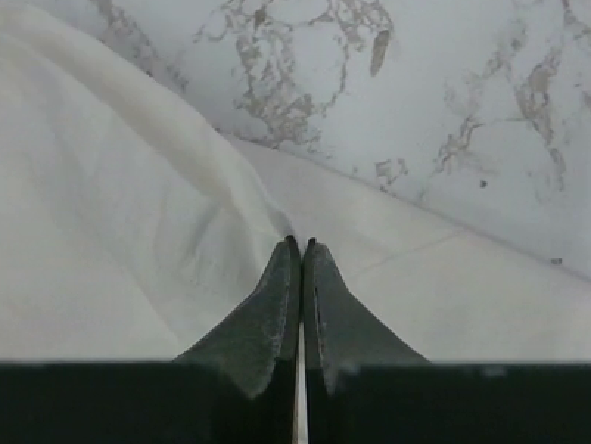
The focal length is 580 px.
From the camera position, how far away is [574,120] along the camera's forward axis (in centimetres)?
21.3

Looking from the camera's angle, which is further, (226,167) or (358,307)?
(226,167)

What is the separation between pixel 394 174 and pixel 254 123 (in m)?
0.056

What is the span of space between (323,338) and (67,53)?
165mm

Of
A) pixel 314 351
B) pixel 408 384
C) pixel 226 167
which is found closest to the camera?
pixel 408 384

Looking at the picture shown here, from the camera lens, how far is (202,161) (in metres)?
0.199

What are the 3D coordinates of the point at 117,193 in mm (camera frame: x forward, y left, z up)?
(205, 63, 10)

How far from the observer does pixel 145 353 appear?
0.206m

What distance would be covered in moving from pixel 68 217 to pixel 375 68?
126mm

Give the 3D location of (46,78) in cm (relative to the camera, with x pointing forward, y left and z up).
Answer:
(20.5, 8.9, 5.1)

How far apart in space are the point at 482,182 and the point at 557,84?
0.159 ft

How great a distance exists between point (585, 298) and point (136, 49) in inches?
7.60

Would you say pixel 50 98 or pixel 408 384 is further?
pixel 50 98

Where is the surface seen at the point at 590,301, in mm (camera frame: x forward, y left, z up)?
(209, -108, -29)

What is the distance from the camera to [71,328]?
0.208 m

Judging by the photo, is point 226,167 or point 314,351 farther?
point 226,167

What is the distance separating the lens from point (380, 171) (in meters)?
0.215

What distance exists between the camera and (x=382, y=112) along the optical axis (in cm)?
21.6

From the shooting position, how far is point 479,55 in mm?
216

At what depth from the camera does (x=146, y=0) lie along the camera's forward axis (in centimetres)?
22.1

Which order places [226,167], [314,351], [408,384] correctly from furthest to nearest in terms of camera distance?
1. [226,167]
2. [314,351]
3. [408,384]

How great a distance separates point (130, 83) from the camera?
0.665ft

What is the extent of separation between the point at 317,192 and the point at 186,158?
0.049 metres
